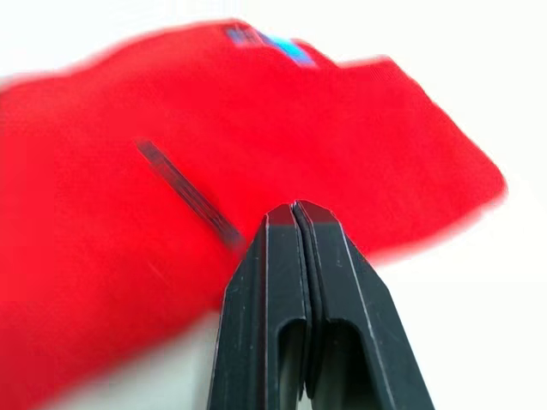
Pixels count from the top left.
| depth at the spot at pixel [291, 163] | 12.1 centimetres |
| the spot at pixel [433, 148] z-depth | 13.3 centimetres |
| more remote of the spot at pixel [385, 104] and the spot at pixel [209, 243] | the spot at pixel [385, 104] |
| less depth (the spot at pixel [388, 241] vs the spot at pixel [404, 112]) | the spot at pixel [388, 241] |
